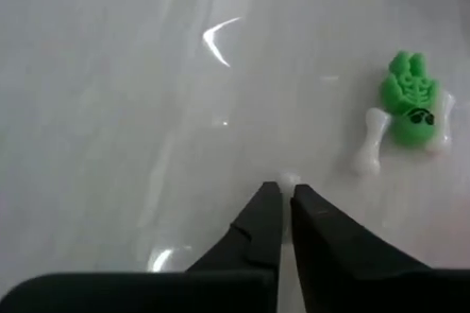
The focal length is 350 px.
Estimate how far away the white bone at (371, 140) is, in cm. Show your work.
Actual span ≈ 2.4 cm
Endpoints: (364, 173), (379, 109)
Span in pixels = √((379 - 364)² + (173 - 109)²) = 66 px
Distance = focal length × actual span / span in pixels = 350 × 2.4 / 66 = 12.7 cm
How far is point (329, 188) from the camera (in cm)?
11.5
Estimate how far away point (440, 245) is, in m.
0.112
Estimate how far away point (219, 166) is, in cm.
11.4
